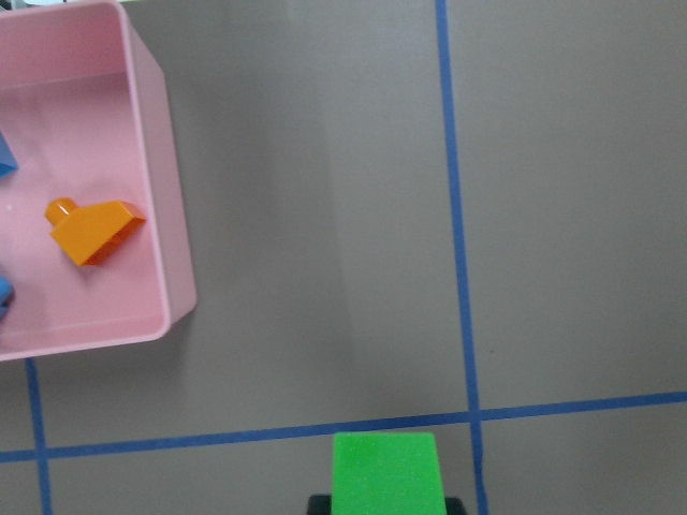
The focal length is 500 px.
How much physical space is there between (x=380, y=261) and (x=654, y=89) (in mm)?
296

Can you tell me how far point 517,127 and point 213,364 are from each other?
13.77 inches

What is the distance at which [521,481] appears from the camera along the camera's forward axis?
0.449 m

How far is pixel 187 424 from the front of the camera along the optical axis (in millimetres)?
447

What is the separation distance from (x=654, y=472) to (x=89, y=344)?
19.33 inches

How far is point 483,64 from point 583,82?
93 millimetres

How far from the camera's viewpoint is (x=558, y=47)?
45.2cm

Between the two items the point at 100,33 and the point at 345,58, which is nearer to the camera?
the point at 100,33

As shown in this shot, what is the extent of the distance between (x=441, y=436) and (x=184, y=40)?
0.428 meters

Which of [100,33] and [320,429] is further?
[320,429]

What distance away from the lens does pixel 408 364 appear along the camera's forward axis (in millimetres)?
449

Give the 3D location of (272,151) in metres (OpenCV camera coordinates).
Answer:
(-0.066, -0.094, 0.449)

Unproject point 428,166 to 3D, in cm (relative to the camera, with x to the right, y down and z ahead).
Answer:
(7.6, -8.1, 45.0)

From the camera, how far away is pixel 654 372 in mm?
451

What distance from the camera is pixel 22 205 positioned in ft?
1.464

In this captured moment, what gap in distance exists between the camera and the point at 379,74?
451 mm

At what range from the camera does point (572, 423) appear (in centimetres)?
45.0

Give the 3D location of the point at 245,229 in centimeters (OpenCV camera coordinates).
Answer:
(-9.0, -2.4, 44.8)

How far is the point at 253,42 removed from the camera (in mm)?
450

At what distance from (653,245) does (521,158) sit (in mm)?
144

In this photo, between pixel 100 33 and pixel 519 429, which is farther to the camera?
pixel 519 429
